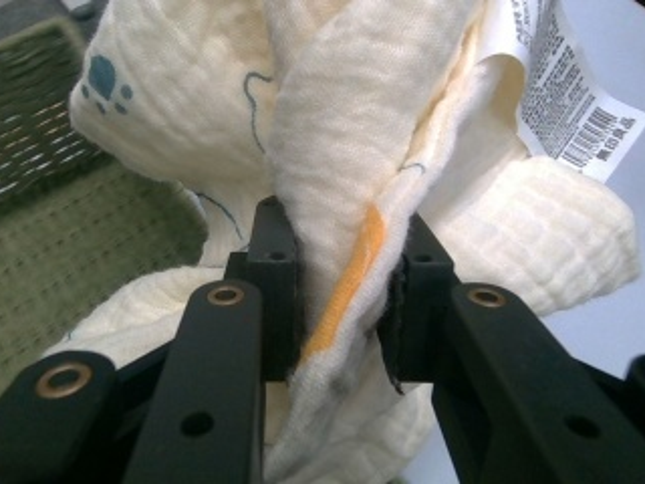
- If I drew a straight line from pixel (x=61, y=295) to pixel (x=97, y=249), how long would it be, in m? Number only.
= 0.039
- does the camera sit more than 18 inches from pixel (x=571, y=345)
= no
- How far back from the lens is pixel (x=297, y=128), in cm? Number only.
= 9.2
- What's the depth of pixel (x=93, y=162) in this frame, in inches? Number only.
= 13.1
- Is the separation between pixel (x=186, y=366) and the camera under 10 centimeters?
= yes
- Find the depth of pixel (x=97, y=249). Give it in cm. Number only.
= 30.5
